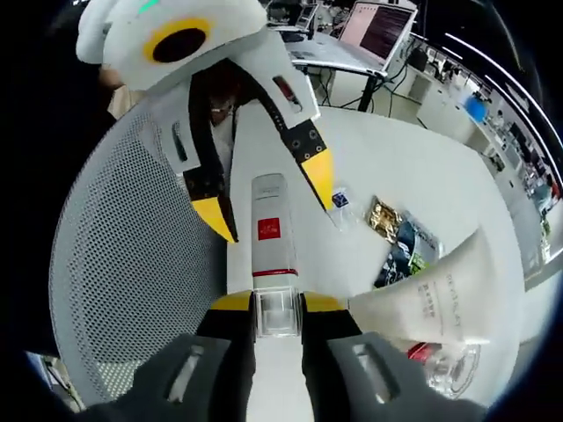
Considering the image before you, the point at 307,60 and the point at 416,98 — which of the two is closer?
the point at 307,60

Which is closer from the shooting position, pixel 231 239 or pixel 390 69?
pixel 231 239

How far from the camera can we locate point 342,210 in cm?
26.1

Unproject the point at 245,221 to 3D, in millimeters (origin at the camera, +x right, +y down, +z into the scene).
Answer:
(-45, 16, 245)

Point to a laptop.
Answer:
(378,27)

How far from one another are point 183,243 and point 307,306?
0.20 m

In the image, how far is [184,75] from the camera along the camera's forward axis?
7.1cm

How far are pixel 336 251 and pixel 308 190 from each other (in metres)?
0.10

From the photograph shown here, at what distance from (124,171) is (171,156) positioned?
0.12 meters

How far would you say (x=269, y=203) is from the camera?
0.14 m

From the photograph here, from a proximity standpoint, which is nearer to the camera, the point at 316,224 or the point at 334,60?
the point at 316,224

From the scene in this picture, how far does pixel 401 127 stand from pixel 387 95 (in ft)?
9.56

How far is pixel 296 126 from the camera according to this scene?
0.10 metres

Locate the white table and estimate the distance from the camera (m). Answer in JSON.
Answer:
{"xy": [423, 167], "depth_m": 0.341}

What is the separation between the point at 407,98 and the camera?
2.38 meters

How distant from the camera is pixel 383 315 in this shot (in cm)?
10.7

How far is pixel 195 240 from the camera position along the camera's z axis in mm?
234

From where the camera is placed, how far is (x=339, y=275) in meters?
0.21

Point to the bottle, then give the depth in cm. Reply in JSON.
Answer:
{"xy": [267, 229], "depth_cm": 12.5}

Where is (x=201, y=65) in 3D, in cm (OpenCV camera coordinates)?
(-4.2, -7.8, 7.0)
